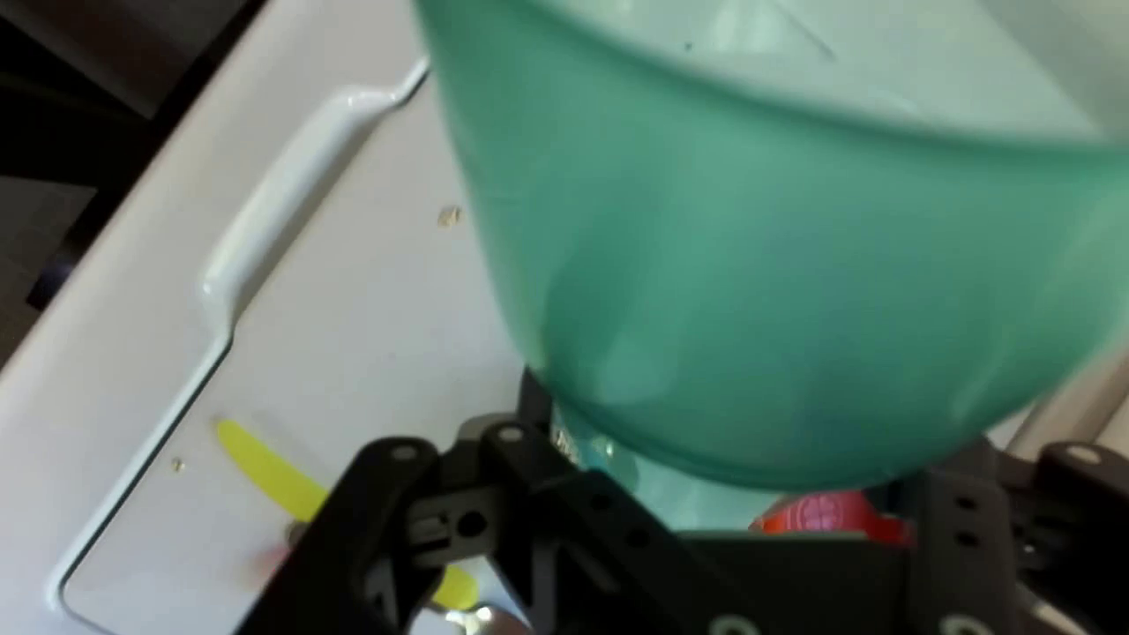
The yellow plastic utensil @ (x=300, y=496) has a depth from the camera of 0.365 meters.
